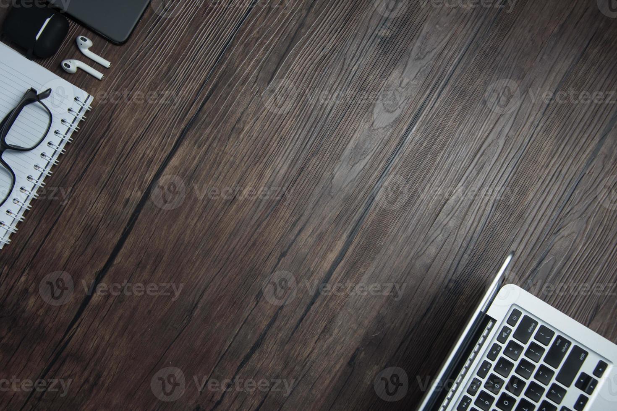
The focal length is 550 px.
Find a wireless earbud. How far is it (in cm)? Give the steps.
Location: (82, 66)
Opposite edges: (61, 63), (103, 76)
Span in pixels = sqrt((103 - 61)^2 + (76 - 63)^2) = 44 px
True span: about 4.4 cm
Depth = focal length * true span / span in pixels = 550 * 4.4 / 44 = 55.0 cm
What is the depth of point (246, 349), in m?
0.550
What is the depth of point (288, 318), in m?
0.552
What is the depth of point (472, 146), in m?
0.562
